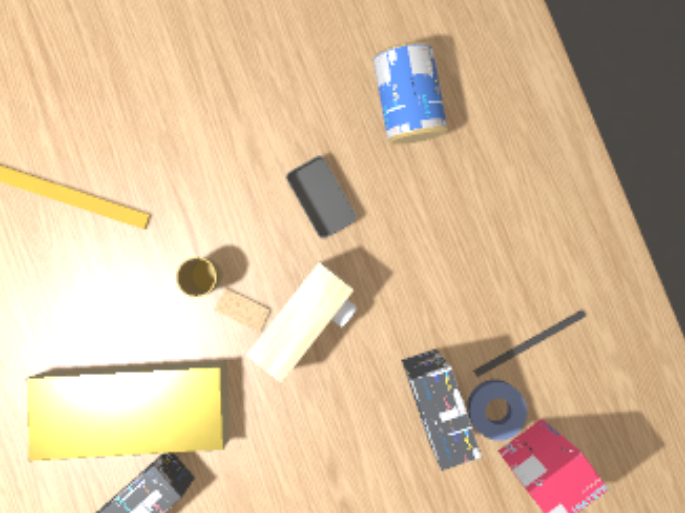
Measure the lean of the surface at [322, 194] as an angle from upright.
90°
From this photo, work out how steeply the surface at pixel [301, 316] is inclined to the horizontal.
0°
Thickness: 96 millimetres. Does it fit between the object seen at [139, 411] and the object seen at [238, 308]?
no
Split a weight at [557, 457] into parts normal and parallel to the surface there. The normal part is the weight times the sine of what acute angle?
1°
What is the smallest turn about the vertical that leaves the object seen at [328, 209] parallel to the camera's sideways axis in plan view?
61°
